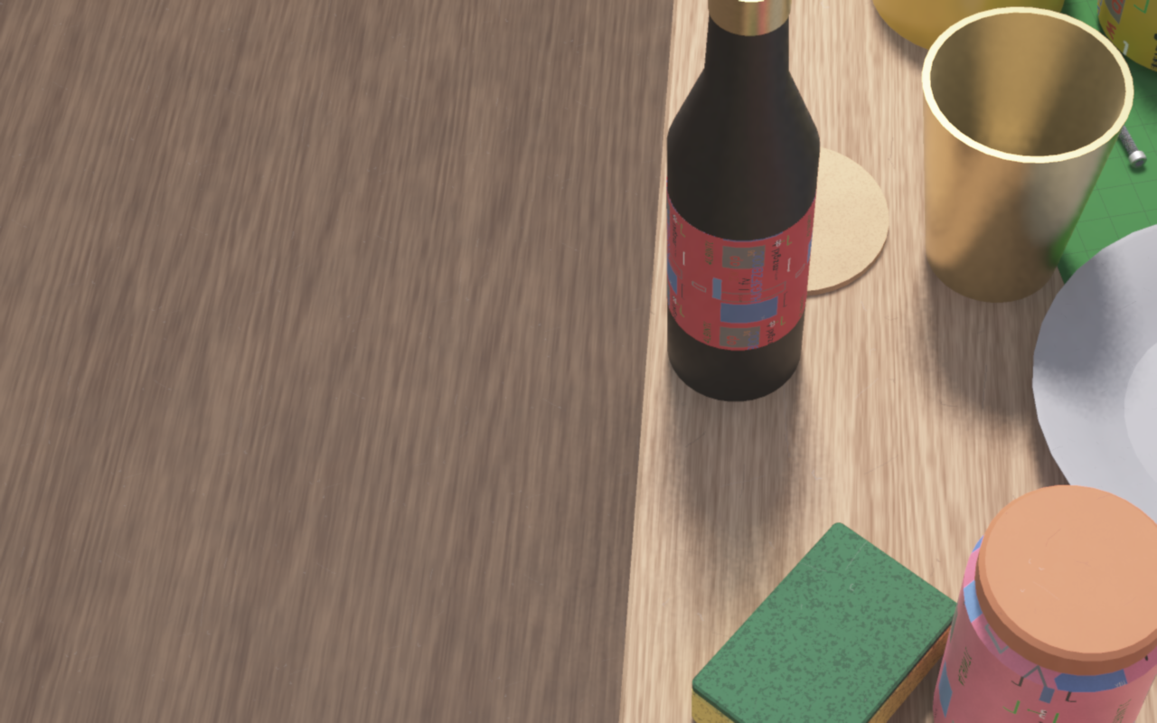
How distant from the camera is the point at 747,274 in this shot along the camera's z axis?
80.0cm

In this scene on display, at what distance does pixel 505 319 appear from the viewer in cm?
203.2

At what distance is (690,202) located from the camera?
0.777 meters

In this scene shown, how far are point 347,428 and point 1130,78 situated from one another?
1241 millimetres

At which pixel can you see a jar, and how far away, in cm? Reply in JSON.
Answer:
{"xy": [1055, 615], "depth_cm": 67.3}

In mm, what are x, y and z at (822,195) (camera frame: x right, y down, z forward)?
(114, -78, 935)

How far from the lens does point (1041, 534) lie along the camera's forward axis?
69.1cm

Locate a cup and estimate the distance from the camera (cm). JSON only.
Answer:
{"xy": [1021, 110], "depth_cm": 88.7}

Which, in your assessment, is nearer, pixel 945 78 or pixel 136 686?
pixel 945 78

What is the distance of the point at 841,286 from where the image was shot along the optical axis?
90.9 centimetres

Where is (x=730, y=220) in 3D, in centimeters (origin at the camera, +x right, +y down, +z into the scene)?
(5.9, -5.5, 77.2)

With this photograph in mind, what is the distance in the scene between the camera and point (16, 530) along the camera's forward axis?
1.914 meters

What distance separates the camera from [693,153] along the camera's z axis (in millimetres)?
761

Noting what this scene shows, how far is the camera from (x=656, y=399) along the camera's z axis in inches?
34.62

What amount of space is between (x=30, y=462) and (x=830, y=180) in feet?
4.014

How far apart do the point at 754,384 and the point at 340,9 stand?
1.520m

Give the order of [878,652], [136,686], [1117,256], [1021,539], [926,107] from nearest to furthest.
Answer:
[1021,539] < [878,652] < [926,107] < [1117,256] < [136,686]

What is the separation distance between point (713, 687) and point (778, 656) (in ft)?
0.093

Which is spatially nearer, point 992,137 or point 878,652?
point 878,652
